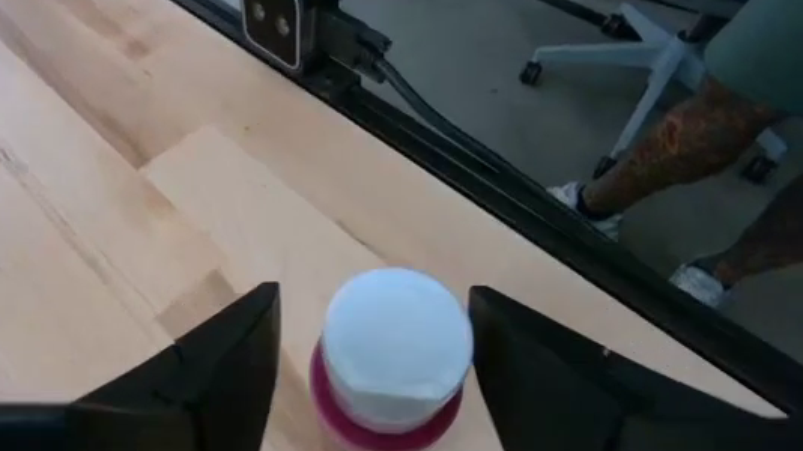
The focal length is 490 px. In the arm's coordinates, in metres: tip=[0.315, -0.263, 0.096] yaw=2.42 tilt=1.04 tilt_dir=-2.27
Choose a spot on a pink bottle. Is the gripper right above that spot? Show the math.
Pink bottle: pixel (393, 370)
Going straight down, the gripper lands at: (377, 315)
Error right in the picture ≈ 0.002 m
Error up in the picture ≈ -0.019 m
Picture right, in the arm's axes = (cos(yaw), sin(yaw)) = (cos(2.42), sin(2.42)) = (-0.751, 0.661)
Picture up, in the arm's axes = (-sin(yaw), cos(yaw)) = (-0.661, -0.751)
Move = error right × picture right + error up × picture up = 0.002 × (-0.751, 0.661) + (-0.019) × (-0.661, -0.751) = (0.011, 0.016) m
New position = tip + move = (0.315, -0.263) + (0.011, 0.016) = (0.326, -0.247) m
Distance to move = √(0.011² + 0.016²) = 0.019 m
Lined up (within 0.02 m)? 0.019 < 0.02, so yes
